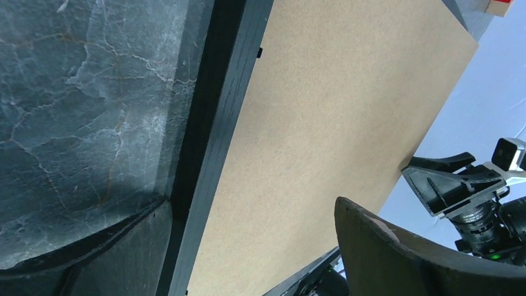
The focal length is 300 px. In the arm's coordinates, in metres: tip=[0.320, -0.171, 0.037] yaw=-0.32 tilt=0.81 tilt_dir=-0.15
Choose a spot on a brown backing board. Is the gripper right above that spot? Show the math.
Brown backing board: pixel (363, 61)
Going straight down, the gripper lands at: (220, 181)
Error right in the image ~ 0.130 m
Error up in the image ~ 0.026 m
Image right, in the arm's axes = (cos(yaw), sin(yaw)) = (cos(-0.32), sin(-0.32)) = (0.949, -0.315)
Image up, in the arm's axes = (-sin(yaw), cos(yaw)) = (0.315, 0.949)
Move = error right * image right + error up * image up = 0.130 * (0.949, -0.315) + 0.026 * (0.315, 0.949) = (0.132, -0.016) m
New position = tip + move = (0.320, -0.171) + (0.132, -0.016) = (0.452, -0.187) m
Distance to move = sqrt(0.132**2 + (-0.016)**2) = 0.133 m
Lined up (within 0.02 m)? 0.133 >= 0.02, so no
